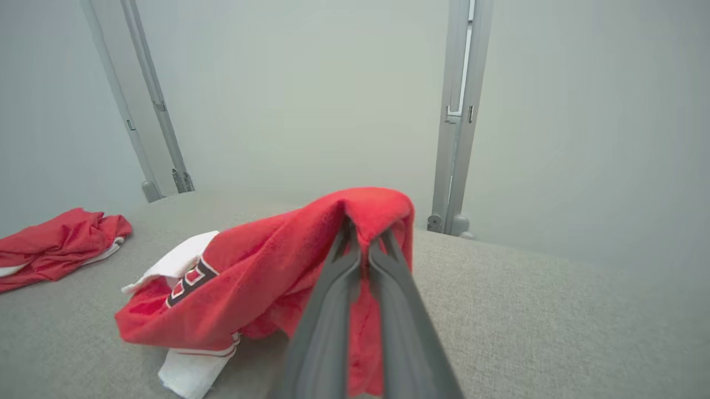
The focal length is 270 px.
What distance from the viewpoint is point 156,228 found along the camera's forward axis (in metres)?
0.439

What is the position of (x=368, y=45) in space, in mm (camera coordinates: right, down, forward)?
(29, -338, 597)

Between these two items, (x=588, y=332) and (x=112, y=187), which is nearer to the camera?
(x=588, y=332)

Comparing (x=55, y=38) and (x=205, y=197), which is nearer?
(x=205, y=197)

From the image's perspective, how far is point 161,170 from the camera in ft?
3.465

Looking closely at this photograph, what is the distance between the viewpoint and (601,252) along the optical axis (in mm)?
569

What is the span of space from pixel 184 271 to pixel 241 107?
2.392ft

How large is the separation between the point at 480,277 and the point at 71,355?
16.35 inches

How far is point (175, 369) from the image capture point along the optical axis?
0.201 m

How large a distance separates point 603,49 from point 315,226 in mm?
606

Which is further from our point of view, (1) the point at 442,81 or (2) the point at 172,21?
(2) the point at 172,21

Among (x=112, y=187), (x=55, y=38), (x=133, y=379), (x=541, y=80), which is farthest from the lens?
(x=112, y=187)

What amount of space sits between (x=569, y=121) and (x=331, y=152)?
0.530 metres

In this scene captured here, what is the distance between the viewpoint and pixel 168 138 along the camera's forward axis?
104.3cm

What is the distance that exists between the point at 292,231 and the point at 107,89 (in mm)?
1126

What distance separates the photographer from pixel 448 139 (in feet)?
2.019

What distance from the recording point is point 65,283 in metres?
0.326

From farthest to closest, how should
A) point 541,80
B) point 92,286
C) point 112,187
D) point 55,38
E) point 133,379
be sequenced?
point 112,187 → point 55,38 → point 541,80 → point 92,286 → point 133,379

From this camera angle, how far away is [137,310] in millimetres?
198

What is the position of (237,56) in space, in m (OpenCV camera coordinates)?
(-0.330, -0.401, 0.759)

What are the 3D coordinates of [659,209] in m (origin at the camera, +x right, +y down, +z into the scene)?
(0.575, 0.020, 0.490)

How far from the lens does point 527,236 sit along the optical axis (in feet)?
2.072

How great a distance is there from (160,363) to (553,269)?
16.57 inches
